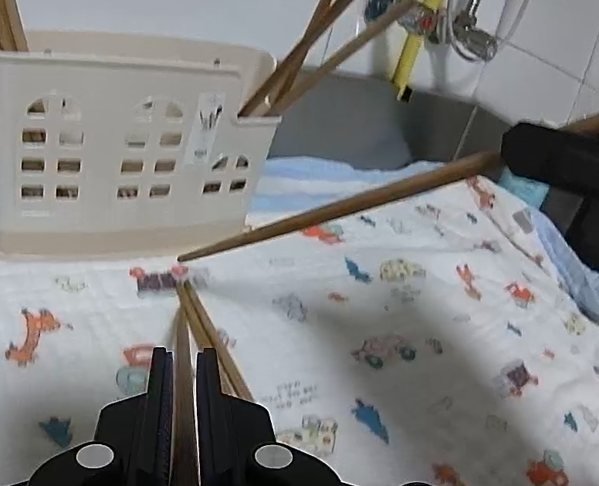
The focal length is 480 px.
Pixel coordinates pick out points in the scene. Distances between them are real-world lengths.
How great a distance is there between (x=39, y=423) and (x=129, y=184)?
0.517 feet

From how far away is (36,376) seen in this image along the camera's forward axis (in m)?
0.21

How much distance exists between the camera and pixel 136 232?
0.31 m

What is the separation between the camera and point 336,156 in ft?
1.85

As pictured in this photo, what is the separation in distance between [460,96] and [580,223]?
25.6cm

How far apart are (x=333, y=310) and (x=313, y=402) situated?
9.0cm

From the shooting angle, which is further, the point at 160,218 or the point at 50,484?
the point at 160,218

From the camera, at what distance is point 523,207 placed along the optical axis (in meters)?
0.57

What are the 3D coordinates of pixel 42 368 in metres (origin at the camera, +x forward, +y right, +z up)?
(0.220, -0.134, -0.069)

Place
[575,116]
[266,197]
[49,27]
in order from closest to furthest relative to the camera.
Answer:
[49,27], [266,197], [575,116]

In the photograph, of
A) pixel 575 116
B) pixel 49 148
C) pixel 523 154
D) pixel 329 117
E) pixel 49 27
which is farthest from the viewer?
pixel 575 116

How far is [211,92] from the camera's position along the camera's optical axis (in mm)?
275

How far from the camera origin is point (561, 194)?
593 millimetres

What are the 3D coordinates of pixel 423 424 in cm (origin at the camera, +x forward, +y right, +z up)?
(28.4, 8.4, -11.4)

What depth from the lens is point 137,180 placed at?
288 mm

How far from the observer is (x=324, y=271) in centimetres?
38.5

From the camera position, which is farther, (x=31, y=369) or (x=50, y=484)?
(x=31, y=369)

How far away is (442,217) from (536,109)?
9.80 inches

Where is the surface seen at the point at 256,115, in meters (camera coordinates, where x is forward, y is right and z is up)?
(0.320, -0.028, 0.088)

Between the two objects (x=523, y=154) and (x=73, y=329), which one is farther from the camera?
(x=73, y=329)

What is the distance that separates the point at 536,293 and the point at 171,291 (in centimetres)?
39.7

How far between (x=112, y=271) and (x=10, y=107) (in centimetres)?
13.0

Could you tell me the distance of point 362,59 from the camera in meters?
0.53
